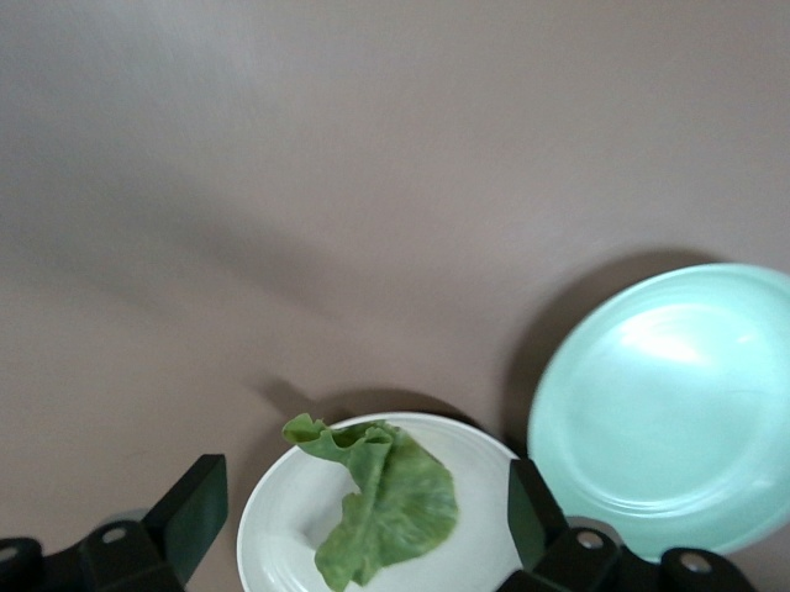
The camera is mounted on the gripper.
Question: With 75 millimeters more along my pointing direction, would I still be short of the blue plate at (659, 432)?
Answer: yes

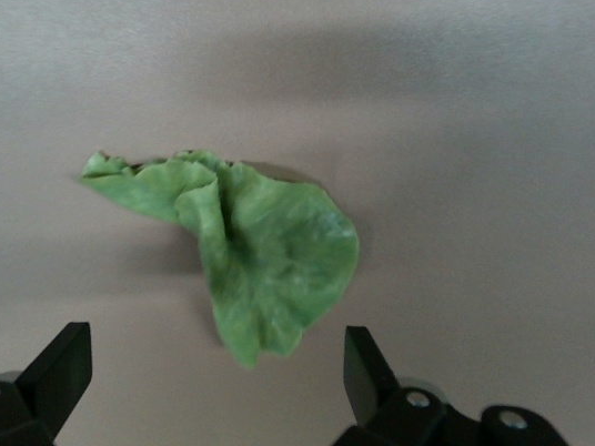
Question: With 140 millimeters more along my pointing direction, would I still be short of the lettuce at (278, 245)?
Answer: no

